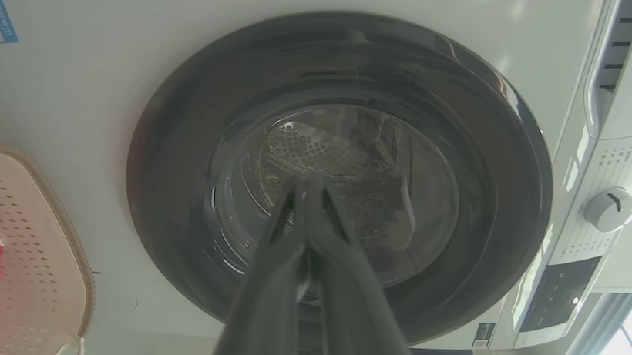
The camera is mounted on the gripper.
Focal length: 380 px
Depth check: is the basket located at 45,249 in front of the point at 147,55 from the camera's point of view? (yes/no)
no
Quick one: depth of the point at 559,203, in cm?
45.8cm
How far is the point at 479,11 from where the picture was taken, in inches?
12.9in
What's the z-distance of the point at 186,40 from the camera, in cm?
37.0cm
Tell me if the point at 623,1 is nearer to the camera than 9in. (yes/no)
no
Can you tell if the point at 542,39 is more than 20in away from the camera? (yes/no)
no
